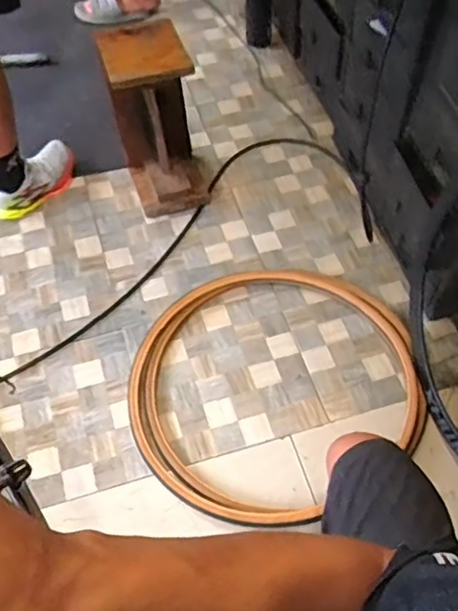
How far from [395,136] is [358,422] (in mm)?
665

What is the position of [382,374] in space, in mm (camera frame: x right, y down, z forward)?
(369, 166, 1359)

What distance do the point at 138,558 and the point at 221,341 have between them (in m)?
1.106

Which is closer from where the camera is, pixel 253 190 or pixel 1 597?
pixel 1 597

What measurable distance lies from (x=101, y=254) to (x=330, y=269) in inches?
23.99

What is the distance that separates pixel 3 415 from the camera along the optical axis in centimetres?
131.4

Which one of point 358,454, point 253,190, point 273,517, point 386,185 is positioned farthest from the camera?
point 253,190

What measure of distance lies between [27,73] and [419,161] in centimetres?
108.6

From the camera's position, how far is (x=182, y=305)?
1493 millimetres

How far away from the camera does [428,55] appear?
48.34 inches

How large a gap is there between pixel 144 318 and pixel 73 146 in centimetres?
64.0

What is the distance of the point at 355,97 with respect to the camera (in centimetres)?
158.4

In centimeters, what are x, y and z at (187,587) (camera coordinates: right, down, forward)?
(-2.4, 16.0, 31.3)

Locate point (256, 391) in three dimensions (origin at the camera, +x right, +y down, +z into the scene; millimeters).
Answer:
(65, 201, 1321)

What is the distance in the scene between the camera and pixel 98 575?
290 millimetres

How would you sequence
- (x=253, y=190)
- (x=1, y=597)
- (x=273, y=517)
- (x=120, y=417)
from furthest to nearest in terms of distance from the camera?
(x=253, y=190) > (x=120, y=417) > (x=273, y=517) > (x=1, y=597)

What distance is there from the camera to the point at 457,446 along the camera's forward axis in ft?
3.816

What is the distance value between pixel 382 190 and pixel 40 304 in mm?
903

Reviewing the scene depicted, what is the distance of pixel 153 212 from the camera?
1681 millimetres

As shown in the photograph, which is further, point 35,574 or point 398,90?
point 398,90

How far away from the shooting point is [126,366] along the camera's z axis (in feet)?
4.545

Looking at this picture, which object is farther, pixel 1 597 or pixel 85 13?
pixel 85 13

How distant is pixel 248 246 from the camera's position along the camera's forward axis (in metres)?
1.613
